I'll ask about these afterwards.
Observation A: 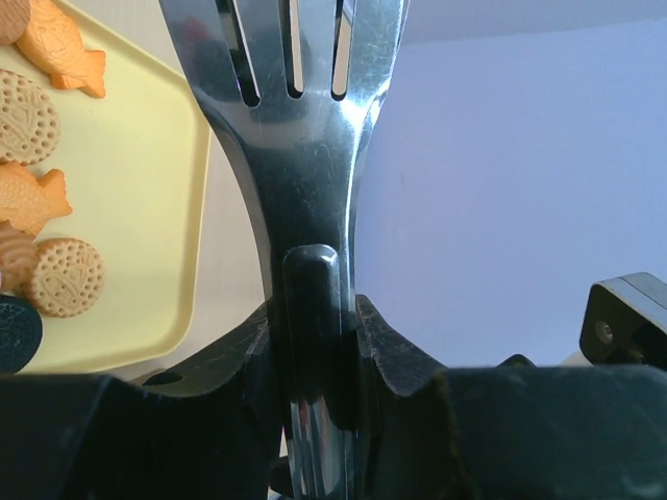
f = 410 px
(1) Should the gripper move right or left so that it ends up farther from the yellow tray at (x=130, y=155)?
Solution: Right
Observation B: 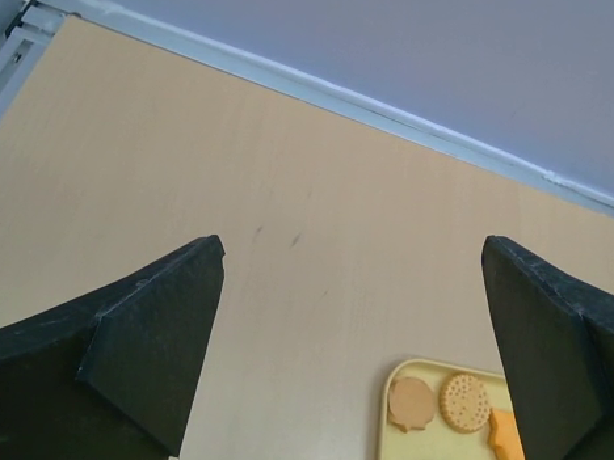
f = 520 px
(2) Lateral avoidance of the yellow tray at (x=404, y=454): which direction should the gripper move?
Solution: Left
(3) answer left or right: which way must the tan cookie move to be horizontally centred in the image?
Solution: Left
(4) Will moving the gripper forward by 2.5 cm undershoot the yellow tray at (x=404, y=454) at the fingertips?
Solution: No
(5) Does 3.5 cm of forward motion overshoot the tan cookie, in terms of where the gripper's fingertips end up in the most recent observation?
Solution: No
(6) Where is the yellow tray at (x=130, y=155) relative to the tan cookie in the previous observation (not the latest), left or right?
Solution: Right
